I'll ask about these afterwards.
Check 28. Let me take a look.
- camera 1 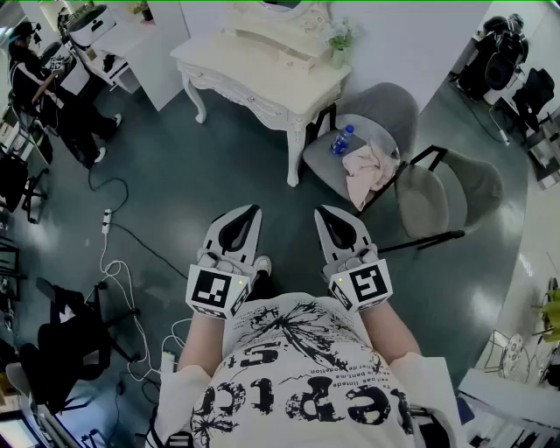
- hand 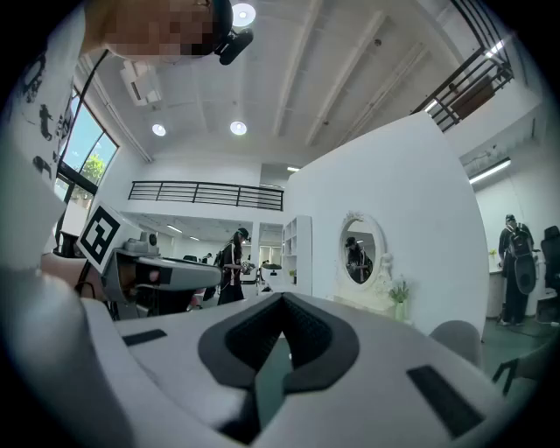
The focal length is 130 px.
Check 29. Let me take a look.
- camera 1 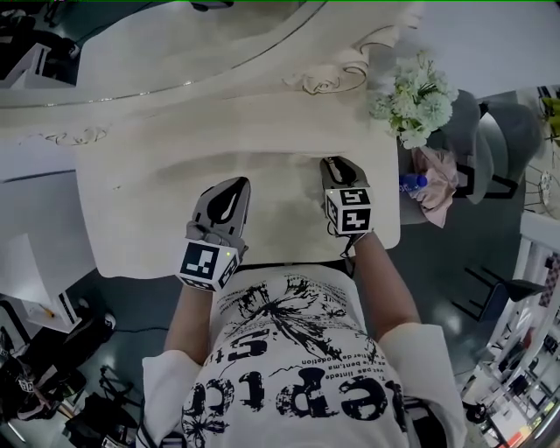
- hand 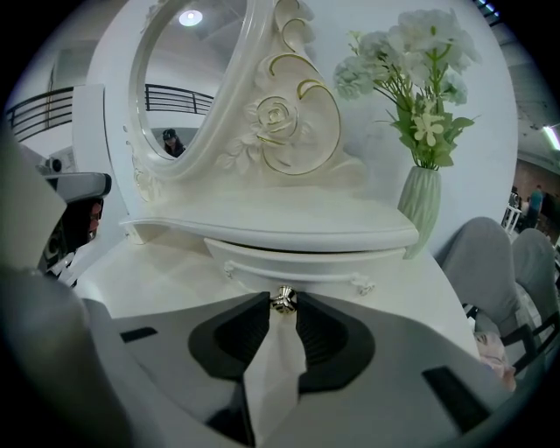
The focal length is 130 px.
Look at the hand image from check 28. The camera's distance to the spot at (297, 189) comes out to 9.7 ft.
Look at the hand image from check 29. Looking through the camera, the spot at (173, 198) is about 1.0 ft away.
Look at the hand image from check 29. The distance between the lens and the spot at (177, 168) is 0.8 ft.
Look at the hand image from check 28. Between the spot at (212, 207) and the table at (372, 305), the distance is 14.4 ft.
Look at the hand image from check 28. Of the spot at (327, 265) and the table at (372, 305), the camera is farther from the spot at (327, 265).
